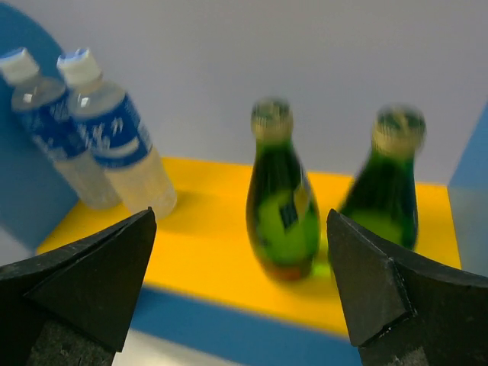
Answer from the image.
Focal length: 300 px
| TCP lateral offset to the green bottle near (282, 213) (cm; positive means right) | +3 |
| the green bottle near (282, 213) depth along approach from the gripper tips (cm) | 5 |
